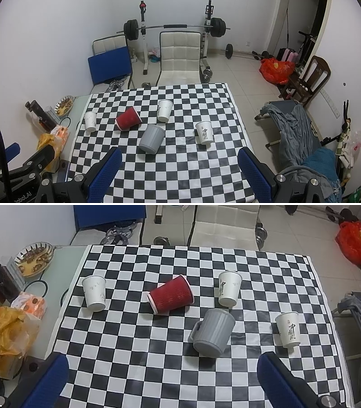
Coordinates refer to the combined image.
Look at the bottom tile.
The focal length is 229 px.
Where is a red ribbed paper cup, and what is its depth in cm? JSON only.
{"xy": [171, 294], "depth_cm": 64.6}
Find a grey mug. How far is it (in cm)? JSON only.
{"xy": [213, 332], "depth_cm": 56.0}
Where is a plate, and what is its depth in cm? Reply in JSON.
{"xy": [35, 259], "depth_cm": 82.6}
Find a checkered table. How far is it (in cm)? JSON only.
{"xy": [161, 406], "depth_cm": 51.7}
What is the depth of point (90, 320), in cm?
67.2
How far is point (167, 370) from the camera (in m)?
0.58
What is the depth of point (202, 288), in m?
0.75
